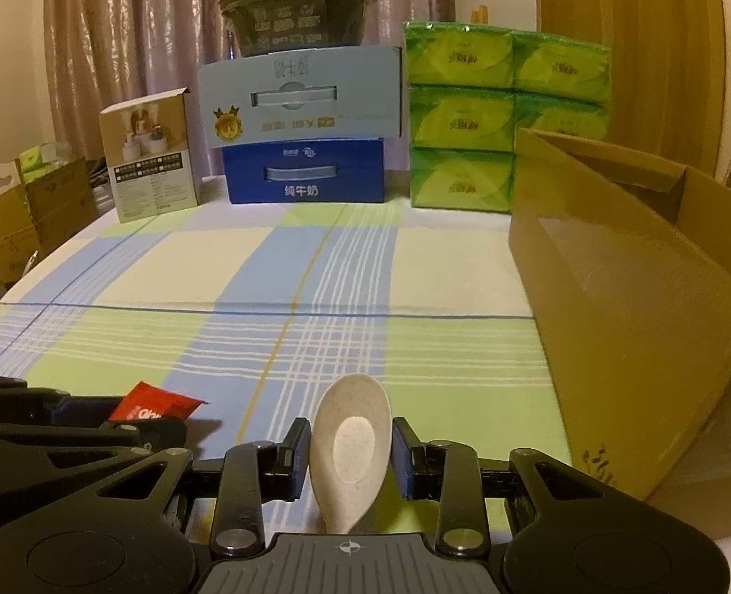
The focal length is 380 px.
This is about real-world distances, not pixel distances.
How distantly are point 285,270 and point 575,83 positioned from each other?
418 millimetres

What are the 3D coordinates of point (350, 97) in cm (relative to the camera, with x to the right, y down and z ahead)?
(-1.6, -25.5, 44.9)

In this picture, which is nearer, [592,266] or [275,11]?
[592,266]

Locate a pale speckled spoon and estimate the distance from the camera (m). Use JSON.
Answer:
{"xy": [347, 452], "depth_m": 0.134}

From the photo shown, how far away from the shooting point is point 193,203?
0.54 metres

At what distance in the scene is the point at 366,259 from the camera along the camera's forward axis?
0.38 meters

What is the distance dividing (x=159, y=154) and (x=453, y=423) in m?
0.53

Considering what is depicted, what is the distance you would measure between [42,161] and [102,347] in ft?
4.28

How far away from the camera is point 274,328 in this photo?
0.28 metres

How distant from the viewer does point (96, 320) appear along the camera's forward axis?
0.30 meters

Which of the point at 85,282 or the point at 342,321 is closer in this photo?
the point at 342,321

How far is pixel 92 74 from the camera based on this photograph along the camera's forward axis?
48.27 inches

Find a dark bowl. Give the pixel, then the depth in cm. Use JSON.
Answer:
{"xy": [298, 12], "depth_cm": 39.6}

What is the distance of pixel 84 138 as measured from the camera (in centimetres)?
140.8

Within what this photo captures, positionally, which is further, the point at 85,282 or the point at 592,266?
the point at 85,282

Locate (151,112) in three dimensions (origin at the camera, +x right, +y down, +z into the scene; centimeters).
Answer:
(-29.8, -27.2, 45.0)

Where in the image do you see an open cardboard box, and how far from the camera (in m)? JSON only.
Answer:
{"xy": [625, 307], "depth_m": 0.135}

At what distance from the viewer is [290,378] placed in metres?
0.24

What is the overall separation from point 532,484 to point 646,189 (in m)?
0.40

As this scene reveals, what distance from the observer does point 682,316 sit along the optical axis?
9.3cm
